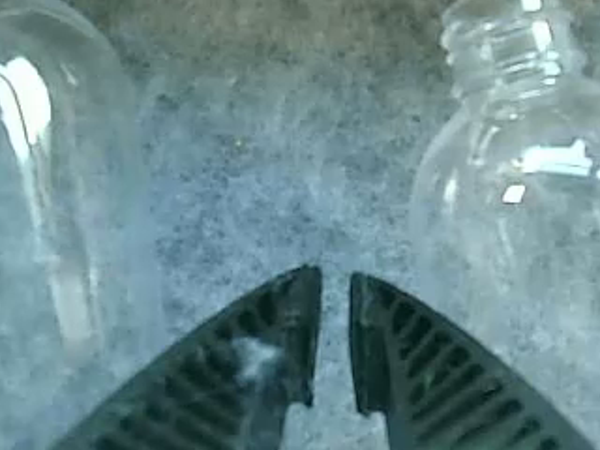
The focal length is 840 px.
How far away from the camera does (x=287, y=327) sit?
0.11 m

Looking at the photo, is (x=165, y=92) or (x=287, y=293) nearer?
(x=287, y=293)

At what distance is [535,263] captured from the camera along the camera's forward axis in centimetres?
13.8

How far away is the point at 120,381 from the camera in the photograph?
0.14m

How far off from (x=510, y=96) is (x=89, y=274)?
7.5 centimetres

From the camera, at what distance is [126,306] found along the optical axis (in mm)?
141

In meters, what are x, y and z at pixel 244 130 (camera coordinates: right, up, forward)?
(-0.009, 0.016, 0.142)

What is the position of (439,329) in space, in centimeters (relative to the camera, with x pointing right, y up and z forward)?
(1.8, -1.4, 11.2)

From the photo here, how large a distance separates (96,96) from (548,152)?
0.248 ft

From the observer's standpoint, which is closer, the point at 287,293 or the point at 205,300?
the point at 287,293

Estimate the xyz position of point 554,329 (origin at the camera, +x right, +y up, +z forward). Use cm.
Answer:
(4.1, -1.7, 13.7)

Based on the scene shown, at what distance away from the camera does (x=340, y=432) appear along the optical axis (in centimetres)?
13.8

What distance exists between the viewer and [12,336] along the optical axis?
0.464 ft

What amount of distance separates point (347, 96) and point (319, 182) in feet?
0.05

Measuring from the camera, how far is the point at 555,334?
13.7 cm

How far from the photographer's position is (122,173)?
14.2 cm

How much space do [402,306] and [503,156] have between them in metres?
0.04

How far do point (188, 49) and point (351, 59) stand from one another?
0.090ft

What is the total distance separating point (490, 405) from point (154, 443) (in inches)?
1.46

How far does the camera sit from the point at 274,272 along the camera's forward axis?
140mm
